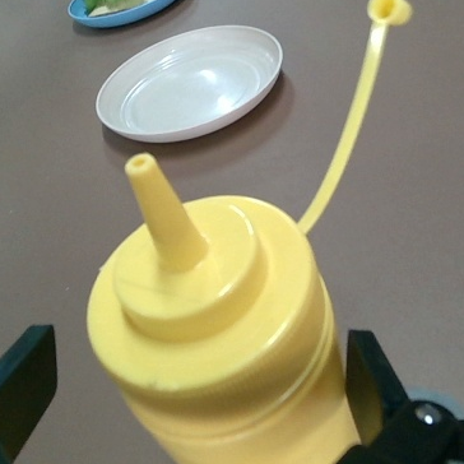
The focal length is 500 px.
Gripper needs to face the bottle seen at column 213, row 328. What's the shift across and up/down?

right 0.005 m and up 0.031 m

